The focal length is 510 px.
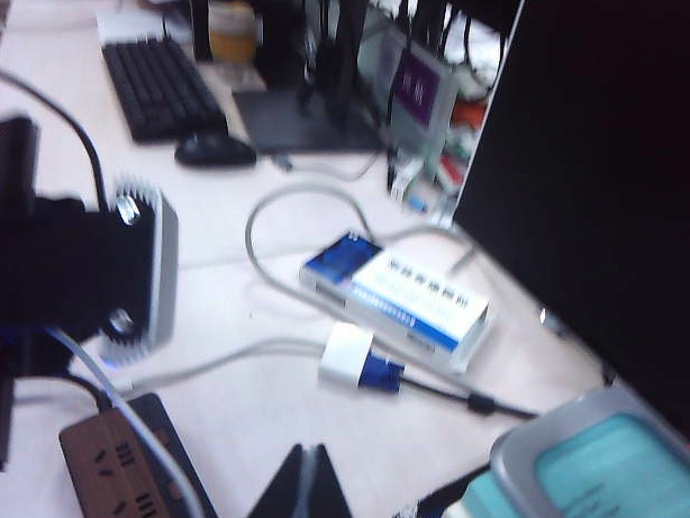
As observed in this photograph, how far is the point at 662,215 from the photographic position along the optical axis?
0.23m

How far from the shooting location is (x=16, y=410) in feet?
1.35

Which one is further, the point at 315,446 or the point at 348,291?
the point at 348,291

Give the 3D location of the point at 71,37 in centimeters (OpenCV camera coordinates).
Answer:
(-55.9, -45.3, 105.6)

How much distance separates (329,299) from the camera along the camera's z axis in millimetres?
548

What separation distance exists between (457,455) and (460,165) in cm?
43.3

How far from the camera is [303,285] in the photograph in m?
0.56

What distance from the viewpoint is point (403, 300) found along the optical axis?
0.53 metres

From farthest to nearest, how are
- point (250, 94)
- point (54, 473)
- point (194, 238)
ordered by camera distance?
point (250, 94) → point (194, 238) → point (54, 473)

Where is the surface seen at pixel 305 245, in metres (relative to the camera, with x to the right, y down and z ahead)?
(-0.049, -0.016, 0.622)

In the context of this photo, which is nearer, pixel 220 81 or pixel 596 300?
pixel 596 300

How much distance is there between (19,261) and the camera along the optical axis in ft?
0.74

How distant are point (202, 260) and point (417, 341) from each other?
0.26m

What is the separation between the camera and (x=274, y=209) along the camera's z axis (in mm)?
672

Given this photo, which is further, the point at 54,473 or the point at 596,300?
the point at 54,473

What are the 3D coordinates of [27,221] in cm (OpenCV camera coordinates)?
(-14.5, -1.7, 23.8)

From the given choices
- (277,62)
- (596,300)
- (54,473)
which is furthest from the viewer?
(277,62)

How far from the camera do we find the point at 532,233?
29.8cm

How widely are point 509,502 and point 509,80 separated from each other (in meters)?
0.24

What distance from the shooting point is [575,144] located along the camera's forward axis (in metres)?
0.26

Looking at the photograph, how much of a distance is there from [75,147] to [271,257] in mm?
343

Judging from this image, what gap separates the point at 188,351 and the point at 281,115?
1.686 feet

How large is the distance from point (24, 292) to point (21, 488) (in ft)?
0.74
